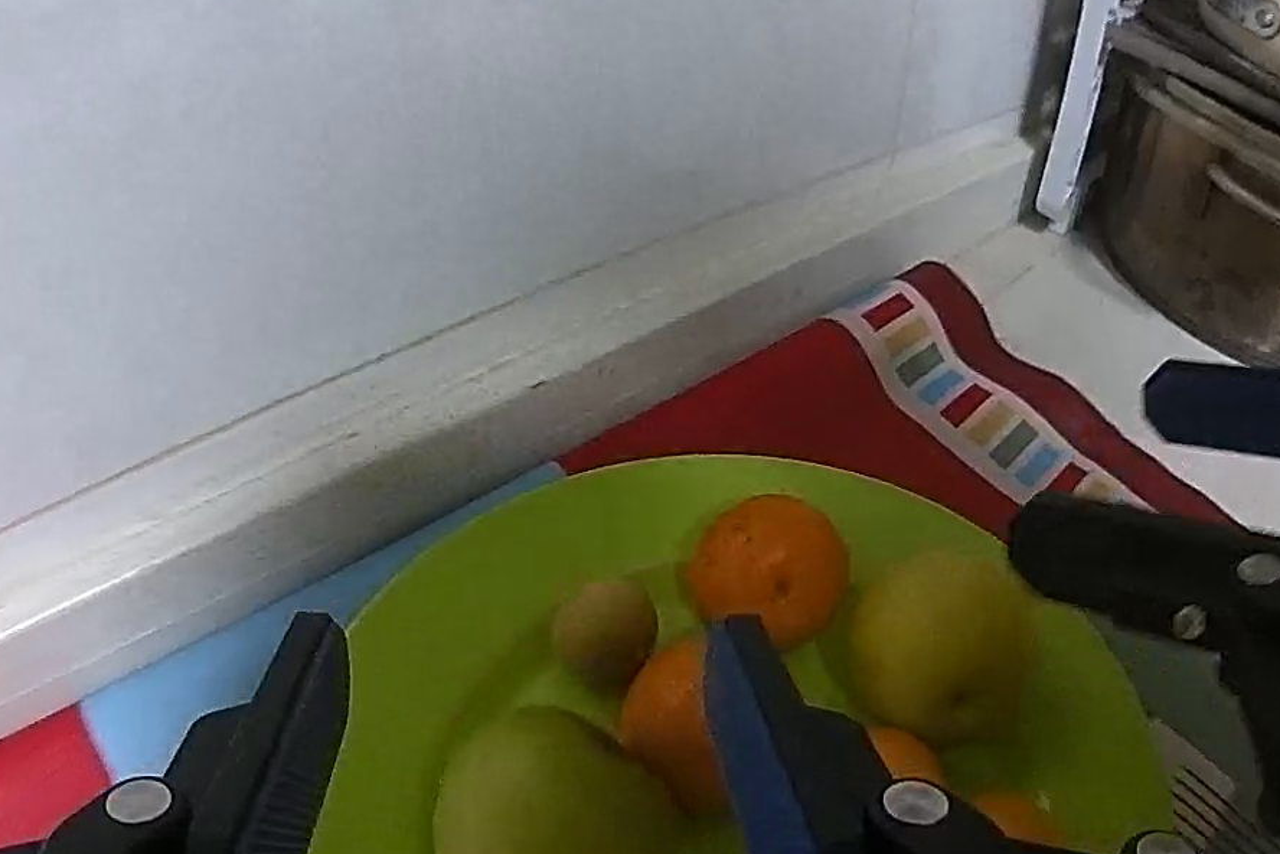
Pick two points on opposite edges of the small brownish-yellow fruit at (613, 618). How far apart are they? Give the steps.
Physical size ≈ 2.8 cm
Opposite edges: (573, 671), (640, 584)
Size in the image = sqrt((640 - 573)^2 + (671 - 584)^2) = 110 px
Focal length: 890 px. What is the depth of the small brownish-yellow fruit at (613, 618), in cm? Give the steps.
Distance from the camera = focal length * physical size / size in the image = 890 * 2.8 / 110 = 22.7 cm
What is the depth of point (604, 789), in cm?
16.0
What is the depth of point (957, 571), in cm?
19.3
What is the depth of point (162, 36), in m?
0.160
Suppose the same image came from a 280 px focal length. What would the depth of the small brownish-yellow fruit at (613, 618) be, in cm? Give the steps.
Distance from the camera = focal length * physical size / size in the image = 280 * 2.8 / 110 = 7.1 cm
